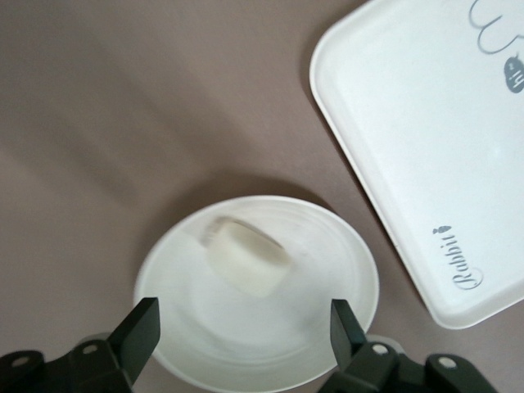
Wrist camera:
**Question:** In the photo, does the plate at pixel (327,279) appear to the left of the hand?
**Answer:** No.

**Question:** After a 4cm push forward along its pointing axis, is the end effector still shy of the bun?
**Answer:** Yes.

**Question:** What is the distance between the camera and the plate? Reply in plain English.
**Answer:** From the viewpoint of this photo, the plate is 27.8cm away.

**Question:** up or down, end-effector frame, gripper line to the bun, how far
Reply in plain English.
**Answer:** Seen from the wrist camera, the bun sits off the gripper axis vertically, at 0.7cm up.

